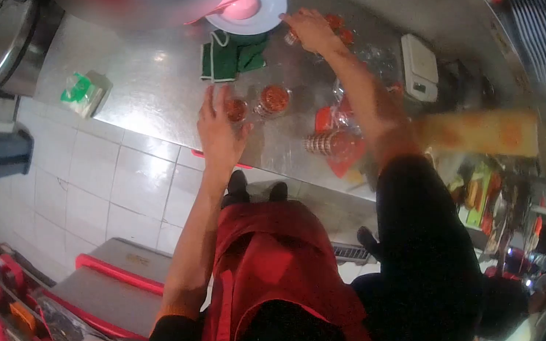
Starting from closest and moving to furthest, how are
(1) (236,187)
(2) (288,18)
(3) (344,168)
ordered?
(2) (288,18), (3) (344,168), (1) (236,187)

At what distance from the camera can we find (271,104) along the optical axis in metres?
0.40

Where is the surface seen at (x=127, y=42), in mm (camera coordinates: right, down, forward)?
(-400, -358, 458)

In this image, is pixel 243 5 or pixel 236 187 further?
pixel 236 187

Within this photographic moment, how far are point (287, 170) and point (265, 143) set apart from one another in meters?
0.09

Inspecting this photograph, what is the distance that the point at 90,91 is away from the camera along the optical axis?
0.39 meters

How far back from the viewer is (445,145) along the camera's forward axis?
2.027ft

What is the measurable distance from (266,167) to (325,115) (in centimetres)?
19.7

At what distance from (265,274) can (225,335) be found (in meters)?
0.13

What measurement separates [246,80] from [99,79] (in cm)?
40.1

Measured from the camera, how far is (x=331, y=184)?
0.59 m

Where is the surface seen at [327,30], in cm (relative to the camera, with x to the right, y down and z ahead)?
(12.0, -28.5, 39.4)

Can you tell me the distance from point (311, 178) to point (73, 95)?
0.66 m

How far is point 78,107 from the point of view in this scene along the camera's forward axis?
0.40 metres

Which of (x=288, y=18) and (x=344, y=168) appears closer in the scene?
(x=288, y=18)

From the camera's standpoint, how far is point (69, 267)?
3.648 feet

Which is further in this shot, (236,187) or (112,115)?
(236,187)

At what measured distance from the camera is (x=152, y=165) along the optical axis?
51.52 inches

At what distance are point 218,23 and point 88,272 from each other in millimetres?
1206

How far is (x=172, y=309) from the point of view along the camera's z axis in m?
0.27

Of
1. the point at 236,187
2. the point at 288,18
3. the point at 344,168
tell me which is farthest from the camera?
the point at 236,187

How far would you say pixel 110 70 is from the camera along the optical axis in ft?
1.45

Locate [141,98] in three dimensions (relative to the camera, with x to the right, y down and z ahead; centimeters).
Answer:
(-32.6, -17.9, 47.4)
